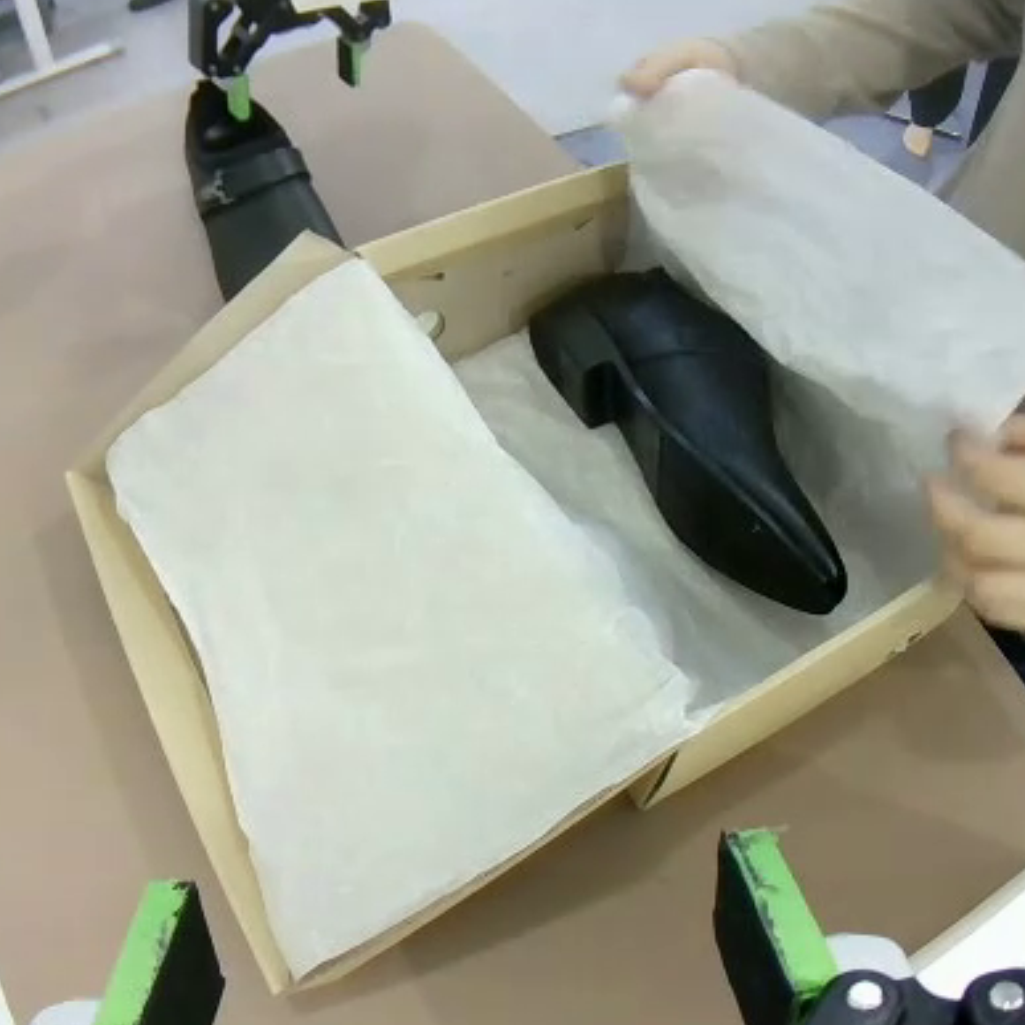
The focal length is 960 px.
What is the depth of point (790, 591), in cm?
50.4
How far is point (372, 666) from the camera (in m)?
0.46
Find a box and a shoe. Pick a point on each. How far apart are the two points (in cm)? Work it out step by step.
Box: at (480, 268), depth ≈ 58.3 cm
Shoe: at (639, 356), depth ≈ 52.9 cm
Gap in the image plane ≈ 11.1 cm
Depth gap = 58.3 - 52.9 = 5.4 cm
Distance = √(gap in the image plane² + depth gap²) = √(11.1² + 5.4²) = 12.3 cm
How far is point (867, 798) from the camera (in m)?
0.48
